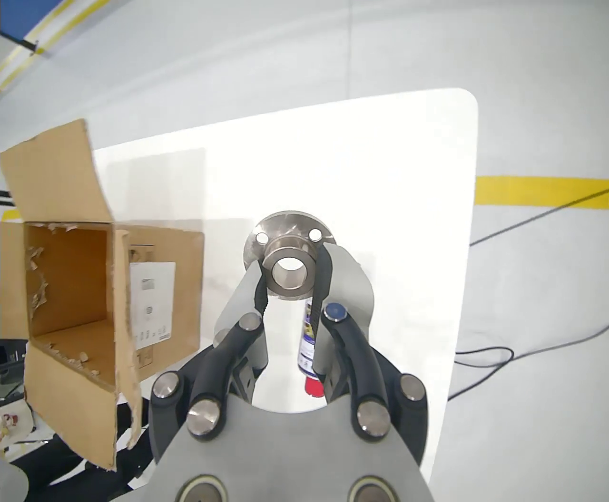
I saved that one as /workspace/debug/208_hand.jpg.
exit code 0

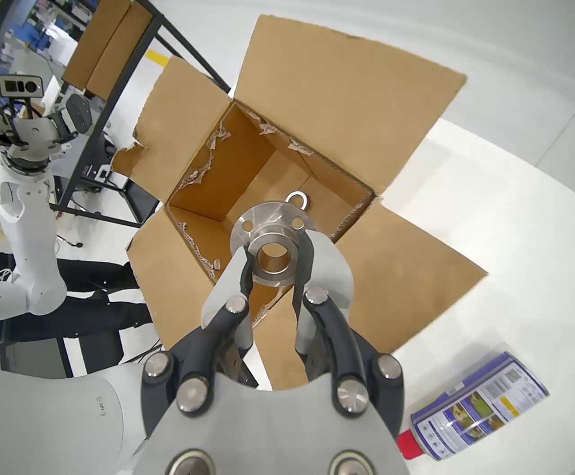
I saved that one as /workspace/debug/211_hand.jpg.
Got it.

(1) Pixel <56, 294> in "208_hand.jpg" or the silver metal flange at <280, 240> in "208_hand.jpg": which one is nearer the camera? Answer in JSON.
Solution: {"estimate": "silver metal flange at <280, 240> in \"208_hand.jpg\""}
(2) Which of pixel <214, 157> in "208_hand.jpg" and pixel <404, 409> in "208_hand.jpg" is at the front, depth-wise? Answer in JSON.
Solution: {"estimate": "pixel <404, 409> in \"208_hand.jpg\""}
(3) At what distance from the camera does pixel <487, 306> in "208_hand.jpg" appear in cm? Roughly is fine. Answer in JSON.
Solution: {"estimate_cm": 74}
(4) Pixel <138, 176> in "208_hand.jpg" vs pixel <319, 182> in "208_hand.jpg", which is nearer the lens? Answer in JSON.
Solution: {"estimate": "pixel <319, 182> in \"208_hand.jpg\""}
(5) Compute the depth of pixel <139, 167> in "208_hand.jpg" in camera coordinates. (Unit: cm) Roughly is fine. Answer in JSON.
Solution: {"estimate_cm": 49}
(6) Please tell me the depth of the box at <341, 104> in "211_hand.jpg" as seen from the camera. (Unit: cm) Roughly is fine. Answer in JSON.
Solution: {"estimate_cm": 25}
